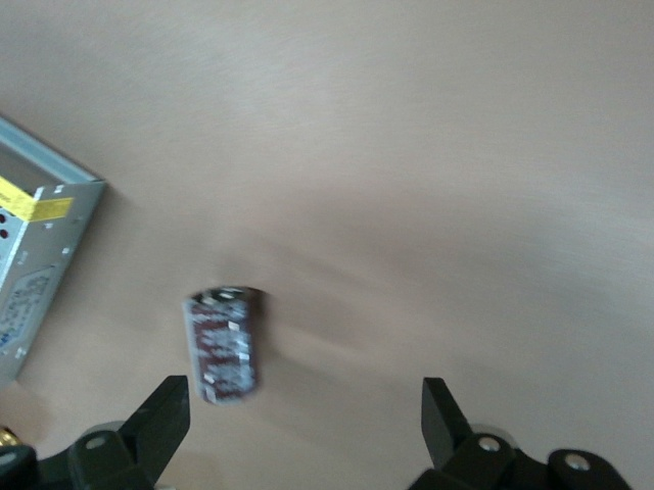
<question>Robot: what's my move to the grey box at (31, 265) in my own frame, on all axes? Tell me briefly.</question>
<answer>The fingertips need to go 120mm left, 54mm up and 12mm forward.</answer>
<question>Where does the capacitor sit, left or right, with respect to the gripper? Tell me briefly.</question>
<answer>Going by the photo, left.</answer>
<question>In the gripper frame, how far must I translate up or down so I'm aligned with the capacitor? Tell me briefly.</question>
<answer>Looks like 21mm up.</answer>
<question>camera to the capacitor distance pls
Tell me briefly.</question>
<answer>The camera is 169mm from the capacitor.</answer>
